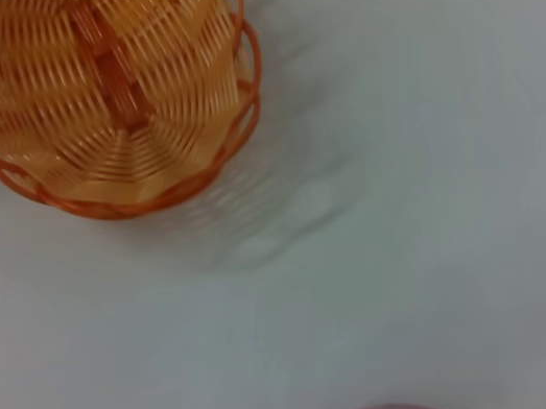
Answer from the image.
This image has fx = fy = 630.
**Tell me the distance between the camera and the spot at pixel (350, 86). In m, please. Number only.**
0.286

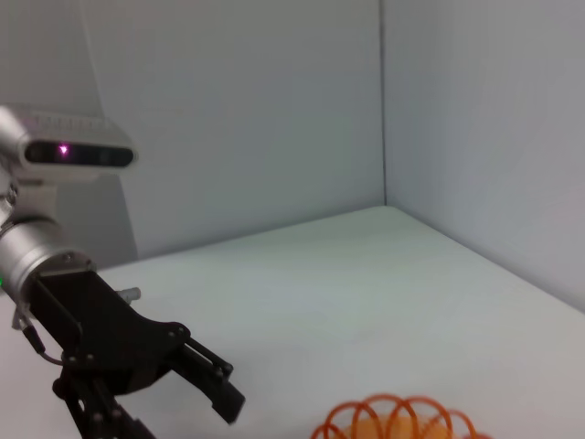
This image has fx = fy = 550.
**Tell me the distance between the camera and the spot at pixel (376, 369). In m, please. Number only.**
0.499

